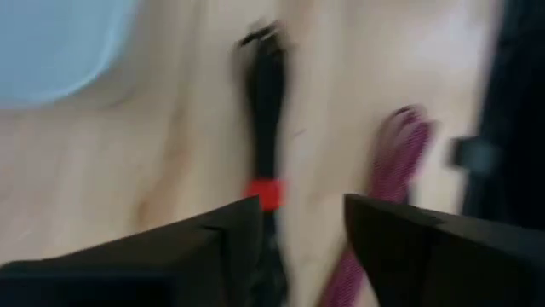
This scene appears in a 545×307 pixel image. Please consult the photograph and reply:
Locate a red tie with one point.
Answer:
(266,192)

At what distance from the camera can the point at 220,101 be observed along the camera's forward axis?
15.7cm

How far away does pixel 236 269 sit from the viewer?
2.81 inches

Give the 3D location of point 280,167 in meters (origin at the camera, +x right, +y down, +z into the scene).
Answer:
(0.004, 0.007, 0.171)

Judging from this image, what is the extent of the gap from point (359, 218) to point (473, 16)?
21.9 centimetres

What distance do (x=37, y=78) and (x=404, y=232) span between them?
0.537 feet

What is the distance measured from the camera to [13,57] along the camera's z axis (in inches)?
4.86

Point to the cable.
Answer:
(265, 101)

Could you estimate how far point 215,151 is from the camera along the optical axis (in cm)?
15.9

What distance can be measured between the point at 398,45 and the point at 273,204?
5.51 inches

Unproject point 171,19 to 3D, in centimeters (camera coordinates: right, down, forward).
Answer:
(-5.5, -7.2, 14.5)

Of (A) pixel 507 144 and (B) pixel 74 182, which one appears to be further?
(A) pixel 507 144

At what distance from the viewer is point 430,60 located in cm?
20.2

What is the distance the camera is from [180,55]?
14.8 centimetres

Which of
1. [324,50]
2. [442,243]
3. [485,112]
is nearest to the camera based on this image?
[442,243]

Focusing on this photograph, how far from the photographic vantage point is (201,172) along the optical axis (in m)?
0.157

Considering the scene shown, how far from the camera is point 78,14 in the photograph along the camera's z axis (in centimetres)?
13.1

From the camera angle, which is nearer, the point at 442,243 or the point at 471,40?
the point at 442,243

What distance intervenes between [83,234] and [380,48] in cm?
21.0
